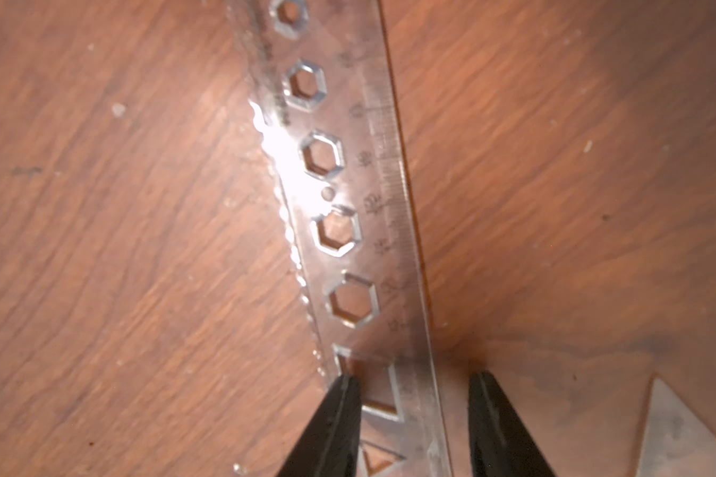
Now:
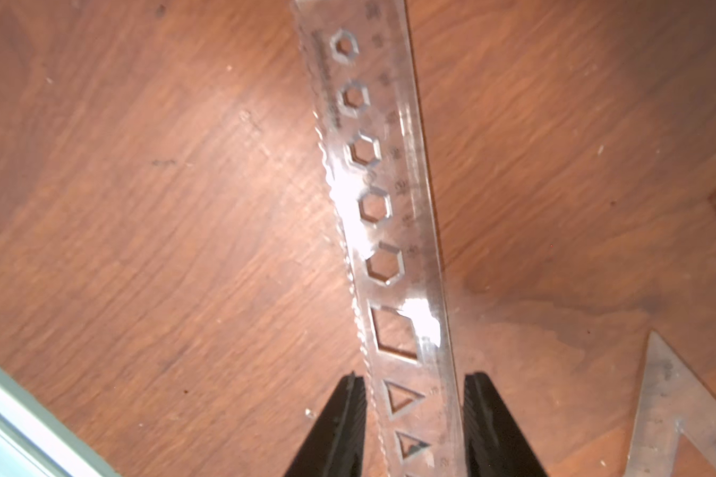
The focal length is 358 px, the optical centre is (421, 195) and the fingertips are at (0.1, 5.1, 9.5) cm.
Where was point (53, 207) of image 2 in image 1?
out of view
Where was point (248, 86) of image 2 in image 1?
[119, 71]
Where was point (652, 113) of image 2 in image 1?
[658, 96]
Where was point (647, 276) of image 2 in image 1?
[651, 309]
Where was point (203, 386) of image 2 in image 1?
[111, 437]
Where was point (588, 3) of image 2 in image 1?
out of view
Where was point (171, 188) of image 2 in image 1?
[40, 202]
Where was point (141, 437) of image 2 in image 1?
out of view
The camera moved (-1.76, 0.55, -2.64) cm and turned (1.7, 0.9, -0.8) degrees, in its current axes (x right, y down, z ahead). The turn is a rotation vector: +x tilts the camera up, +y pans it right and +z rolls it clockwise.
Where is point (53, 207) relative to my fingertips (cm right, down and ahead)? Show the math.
Same point in image 1: out of view, so can't triangulate
Estimated depth ~ 11.9 cm
Right of the camera = (x - centre x) * depth / focal length = (53 - 421) * 11.9 / 358 = -12.2 cm
Down from the camera = (y - centre y) * depth / focal length = (207 - 195) * 11.9 / 358 = 0.4 cm
Offset = (right, down, depth) - fingertips = (-12.2, 0.4, 11.9) - (0.1, 5.1, 9.5) = (-12.3, -4.7, 2.4) cm
If I closed now, would that point be between the fingertips? no
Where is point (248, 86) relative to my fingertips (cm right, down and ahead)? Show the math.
Same point in image 1: (119, 71)
Lens distortion: small
Without the rotation = (119, 71) rotated by (-1.7, -0.9, 0.8) degrees = (114, 77)
Disparity in x = 114 - 248 = -134 px
Pixels from centre = 114 - 421 = -307 px
Depth = (focal length * move right - pixels from centre * move ahead) / disparity = (358 * (-1.76) - (-307) * (-2.64)) / (-134) = (-630.08 - 810.48) / (-134) = -1440.56 / (-134) = 10.8 cm
Right of the camera ~ -5.2 cm
Down from the camera ~ -3.0 cm
Offset = (right, down, depth) - fingertips = (-5.2, -3.0, 10.8) - (0.1, 5.1, 9.5) = (-5.3, -8.1, 1.3) cm
If I closed now, would that point be between the fingertips? no
